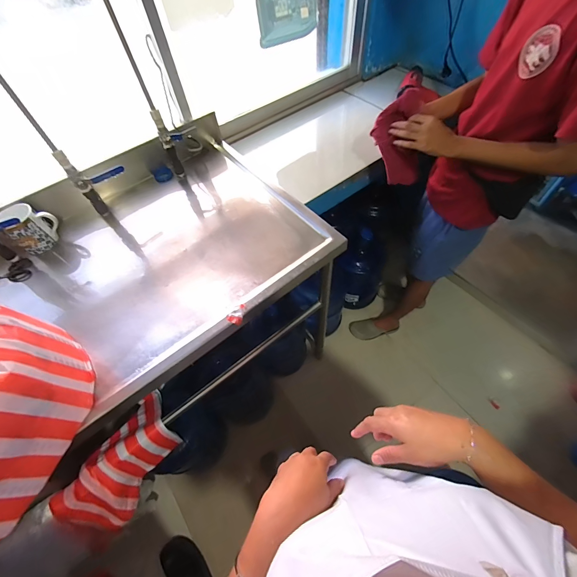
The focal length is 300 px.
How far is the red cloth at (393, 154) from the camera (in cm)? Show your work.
Endpoints: (410, 87), (403, 185)
Actual size ≈ 27.2 cm
Apparent size = sqrt((410 - 403)^2 + (185 - 87)^2) = 98 px
Distance = focal length * actual size / apparent size = 300 * 27.2 / 98 = 83.3 cm
